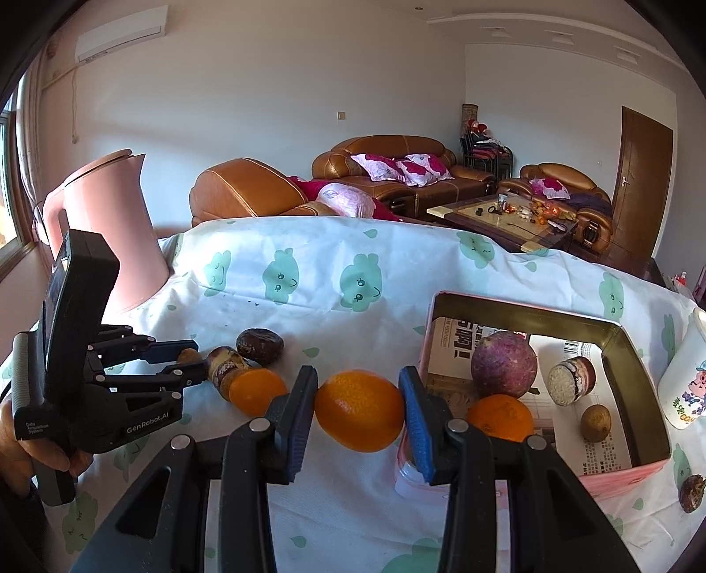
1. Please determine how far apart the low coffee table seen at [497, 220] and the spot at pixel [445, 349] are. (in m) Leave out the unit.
1.57
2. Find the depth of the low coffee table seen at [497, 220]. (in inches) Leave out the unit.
57
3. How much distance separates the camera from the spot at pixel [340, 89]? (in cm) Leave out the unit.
214
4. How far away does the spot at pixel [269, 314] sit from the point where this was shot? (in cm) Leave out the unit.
27
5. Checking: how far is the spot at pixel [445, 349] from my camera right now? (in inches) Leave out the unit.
9
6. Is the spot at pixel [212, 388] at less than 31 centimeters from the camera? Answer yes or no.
yes
